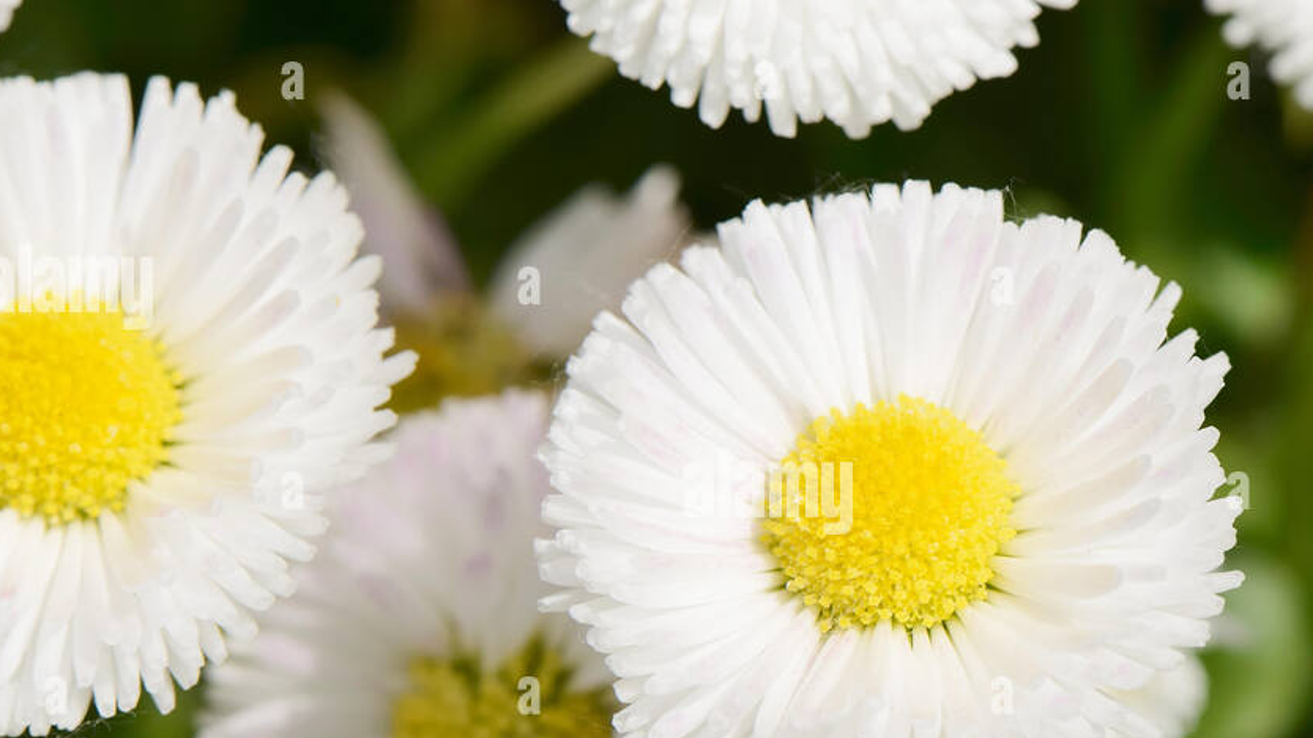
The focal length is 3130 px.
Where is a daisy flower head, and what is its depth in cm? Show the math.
Pixel: (885, 516)
Edges: (609, 658), (1217, 357)
Size in pixels = sqrt((1217 - 609)**2 + (658 - 357)**2) = 678 px
True size ~ 3.1 cm
Distance from the camera = focal length * true size / size in pixels = 3130 * 3.1 / 678 = 14.3 cm
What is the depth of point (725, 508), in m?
0.145
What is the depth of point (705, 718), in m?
0.139
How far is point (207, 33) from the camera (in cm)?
20.8
